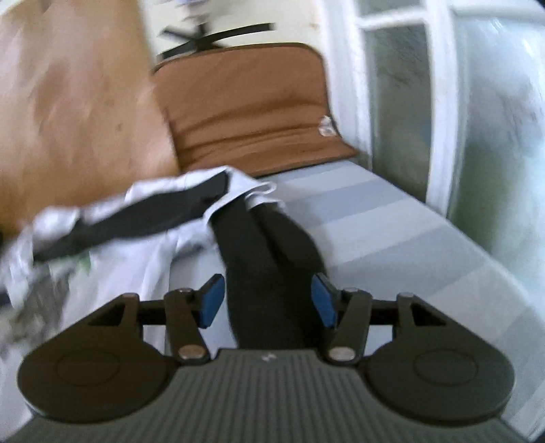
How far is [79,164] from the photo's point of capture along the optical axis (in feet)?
1.145

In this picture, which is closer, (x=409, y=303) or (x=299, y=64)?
(x=409, y=303)

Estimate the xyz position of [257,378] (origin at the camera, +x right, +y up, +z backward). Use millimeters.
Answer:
(-3, -35, -49)

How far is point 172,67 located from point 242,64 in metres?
0.116

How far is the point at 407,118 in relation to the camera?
359 millimetres

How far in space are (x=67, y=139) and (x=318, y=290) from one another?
0.480 meters

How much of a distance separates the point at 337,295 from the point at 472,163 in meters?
0.318

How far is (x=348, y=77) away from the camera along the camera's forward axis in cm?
39.5

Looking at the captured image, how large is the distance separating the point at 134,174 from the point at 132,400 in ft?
1.360

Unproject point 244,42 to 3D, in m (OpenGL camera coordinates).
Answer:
(-0.045, 0.300, -0.344)

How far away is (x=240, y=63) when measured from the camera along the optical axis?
35.5cm

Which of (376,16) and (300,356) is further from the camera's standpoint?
(376,16)

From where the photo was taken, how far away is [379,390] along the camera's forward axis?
0.141ft

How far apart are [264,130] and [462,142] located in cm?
31.3

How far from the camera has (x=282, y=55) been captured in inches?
14.31

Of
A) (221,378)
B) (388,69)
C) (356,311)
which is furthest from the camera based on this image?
(388,69)

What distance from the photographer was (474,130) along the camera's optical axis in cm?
23.2

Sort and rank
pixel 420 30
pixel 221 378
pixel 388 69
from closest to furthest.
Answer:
pixel 221 378, pixel 420 30, pixel 388 69

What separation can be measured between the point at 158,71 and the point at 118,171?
18.2 centimetres

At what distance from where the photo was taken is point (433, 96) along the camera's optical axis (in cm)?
28.7

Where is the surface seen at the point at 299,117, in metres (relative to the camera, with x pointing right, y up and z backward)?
(0.049, 0.180, -0.408)

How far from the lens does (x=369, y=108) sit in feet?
1.330
